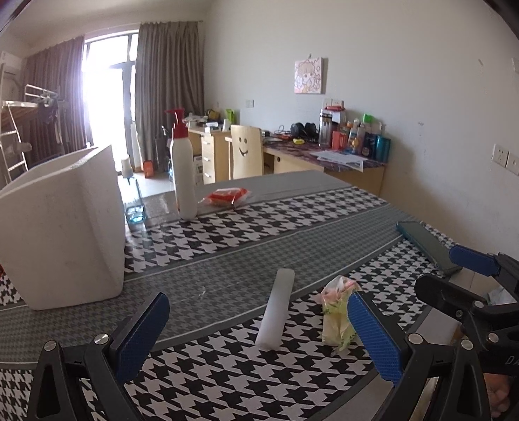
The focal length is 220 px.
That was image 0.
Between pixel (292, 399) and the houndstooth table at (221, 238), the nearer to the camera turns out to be pixel (292, 399).
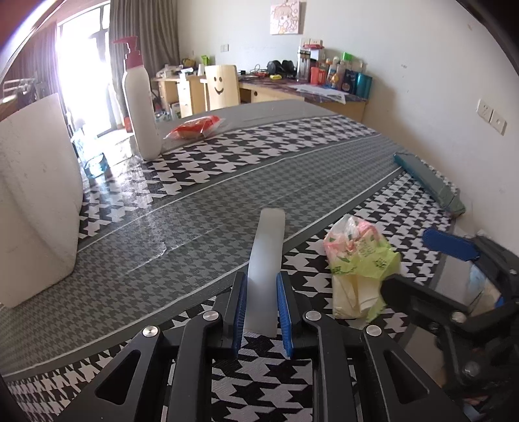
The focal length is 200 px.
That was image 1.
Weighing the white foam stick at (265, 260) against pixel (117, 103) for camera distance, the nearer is the white foam stick at (265, 260).
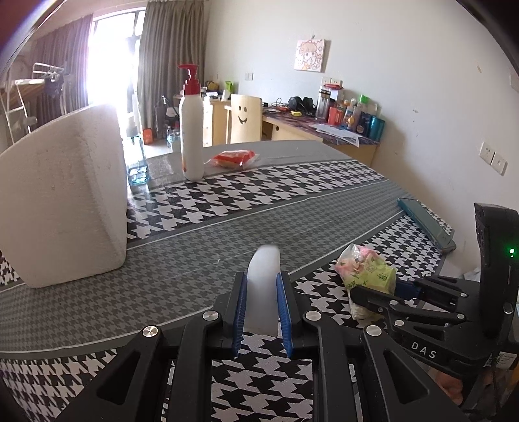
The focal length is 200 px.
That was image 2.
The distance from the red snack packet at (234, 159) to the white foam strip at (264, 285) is 289 millimeters.
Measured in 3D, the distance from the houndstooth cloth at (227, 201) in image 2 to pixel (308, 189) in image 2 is 146 millimeters.
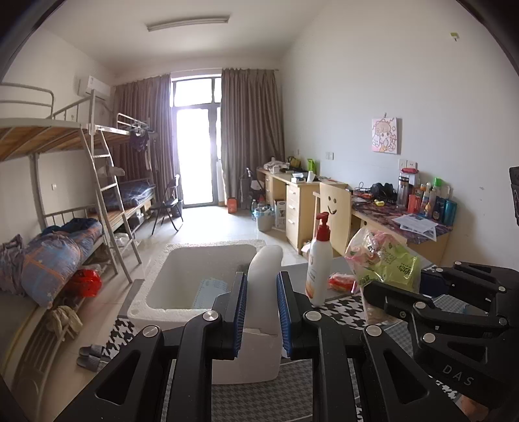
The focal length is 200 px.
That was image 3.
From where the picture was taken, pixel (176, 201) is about 2846 millimeters away.
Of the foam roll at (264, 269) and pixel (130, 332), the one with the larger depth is pixel (130, 332).
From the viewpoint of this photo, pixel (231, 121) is 3258 millimeters away.
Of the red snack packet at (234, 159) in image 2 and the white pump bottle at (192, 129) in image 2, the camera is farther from the red snack packet.
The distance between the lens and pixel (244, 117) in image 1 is 377 millimeters.
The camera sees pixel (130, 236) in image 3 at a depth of 1755 millimeters.
